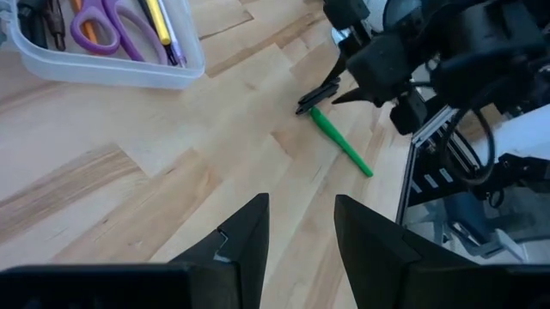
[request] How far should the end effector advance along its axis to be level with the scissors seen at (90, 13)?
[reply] 156 mm
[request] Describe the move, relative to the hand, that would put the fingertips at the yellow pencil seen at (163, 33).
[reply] left 120 mm, up 77 mm, forward 193 mm
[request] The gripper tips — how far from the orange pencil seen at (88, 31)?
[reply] 237 mm
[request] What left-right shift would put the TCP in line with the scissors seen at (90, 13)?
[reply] left 164 mm
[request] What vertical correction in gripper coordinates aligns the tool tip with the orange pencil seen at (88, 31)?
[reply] up 76 mm
